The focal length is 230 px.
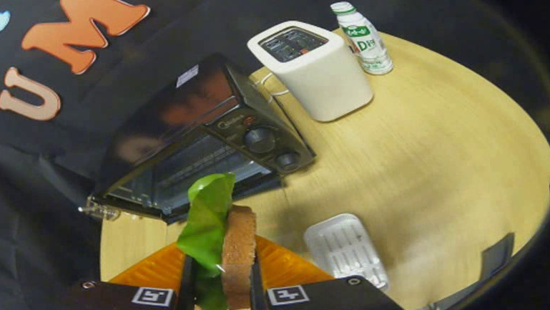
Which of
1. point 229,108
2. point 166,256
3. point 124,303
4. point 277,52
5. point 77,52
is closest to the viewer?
point 124,303

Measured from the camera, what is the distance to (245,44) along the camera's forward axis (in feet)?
2.098

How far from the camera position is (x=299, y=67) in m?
0.297

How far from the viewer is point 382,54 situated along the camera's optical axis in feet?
1.196

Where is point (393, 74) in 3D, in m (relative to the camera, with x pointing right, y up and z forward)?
(0.236, 0.171, 0.384)

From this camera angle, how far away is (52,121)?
60.2cm

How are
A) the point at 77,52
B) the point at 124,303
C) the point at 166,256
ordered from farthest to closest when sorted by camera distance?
the point at 77,52 > the point at 166,256 > the point at 124,303

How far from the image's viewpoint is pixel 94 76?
1.856 ft

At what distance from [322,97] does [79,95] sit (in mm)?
811

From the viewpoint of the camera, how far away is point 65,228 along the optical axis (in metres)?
0.583

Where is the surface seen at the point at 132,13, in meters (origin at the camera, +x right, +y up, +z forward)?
(-0.364, 0.466, 0.449)

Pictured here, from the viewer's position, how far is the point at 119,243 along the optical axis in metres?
0.535

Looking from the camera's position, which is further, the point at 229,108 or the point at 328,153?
the point at 328,153

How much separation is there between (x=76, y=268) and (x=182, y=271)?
881 millimetres

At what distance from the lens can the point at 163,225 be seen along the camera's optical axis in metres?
0.480

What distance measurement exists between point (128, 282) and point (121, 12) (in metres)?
0.728

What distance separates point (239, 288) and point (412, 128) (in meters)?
0.339

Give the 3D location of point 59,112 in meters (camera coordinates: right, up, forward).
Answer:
(-0.799, 0.197, 0.594)

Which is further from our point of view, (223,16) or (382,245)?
(223,16)

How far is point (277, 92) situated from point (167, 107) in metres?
0.265

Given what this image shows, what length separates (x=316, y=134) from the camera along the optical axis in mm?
408

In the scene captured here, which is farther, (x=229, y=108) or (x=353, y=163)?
(x=353, y=163)

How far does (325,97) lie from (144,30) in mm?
561
